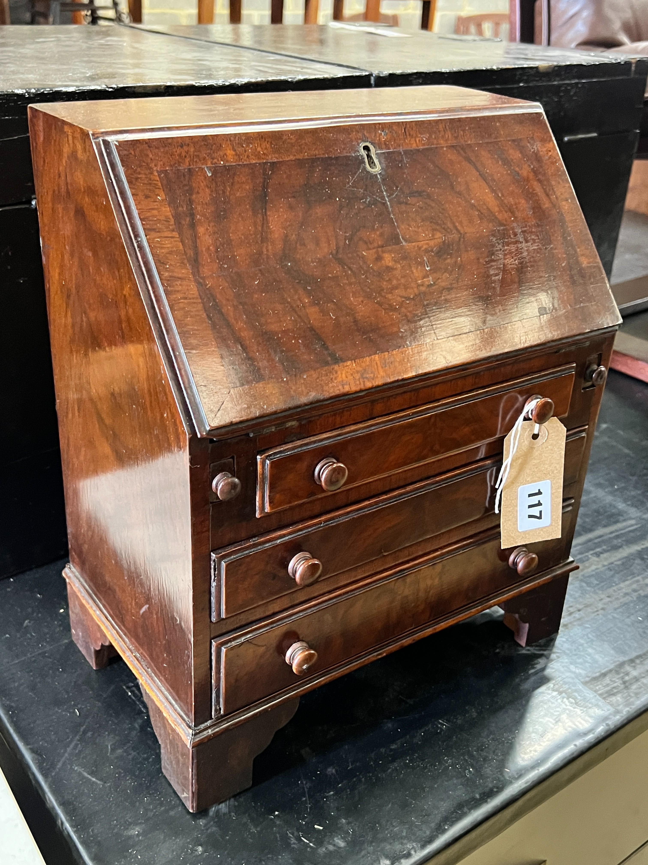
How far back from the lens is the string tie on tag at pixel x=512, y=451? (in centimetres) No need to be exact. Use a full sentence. The image puts the string tie on tag at pixel x=512, y=451 at a depth of 88 centimetres.
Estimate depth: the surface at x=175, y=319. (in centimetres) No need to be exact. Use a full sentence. By my estimate, the surface at x=175, y=319 is 73 centimetres from the camera.
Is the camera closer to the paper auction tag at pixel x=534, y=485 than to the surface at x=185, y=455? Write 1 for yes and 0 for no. 0
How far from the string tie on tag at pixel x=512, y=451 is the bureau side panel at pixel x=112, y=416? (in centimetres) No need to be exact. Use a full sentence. The string tie on tag at pixel x=512, y=451 lies at a distance from the bureau side panel at pixel x=112, y=416 of about 28 centimetres.
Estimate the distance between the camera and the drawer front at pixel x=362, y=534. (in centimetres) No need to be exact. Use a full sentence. The drawer front at pixel x=362, y=534 appears at a camera distance of 84 centimetres.
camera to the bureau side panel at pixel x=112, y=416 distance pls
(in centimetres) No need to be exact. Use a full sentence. Seen from the camera, the bureau side panel at pixel x=112, y=416 lies at a depth of 83 centimetres.
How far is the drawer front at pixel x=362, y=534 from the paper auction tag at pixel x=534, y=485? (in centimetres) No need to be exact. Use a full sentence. The vector from the drawer front at pixel x=362, y=534 to the paper auction tag at pixel x=534, y=485 has a length of 14 centimetres.
